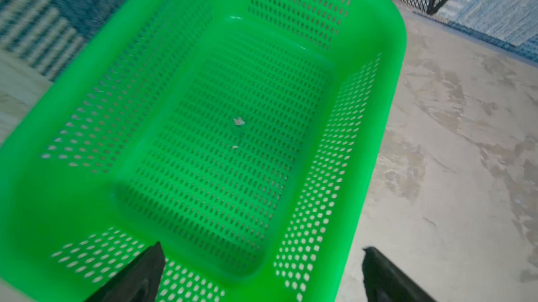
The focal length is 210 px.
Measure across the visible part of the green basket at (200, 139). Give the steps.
Real span ~ 26.2 cm
Edges: (44, 96), (367, 188)
Span in the image = sqrt((367 - 44)**2 + (188 - 96)**2) = 336 px
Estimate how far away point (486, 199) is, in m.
0.286
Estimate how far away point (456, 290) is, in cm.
24.9
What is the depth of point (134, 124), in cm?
23.1
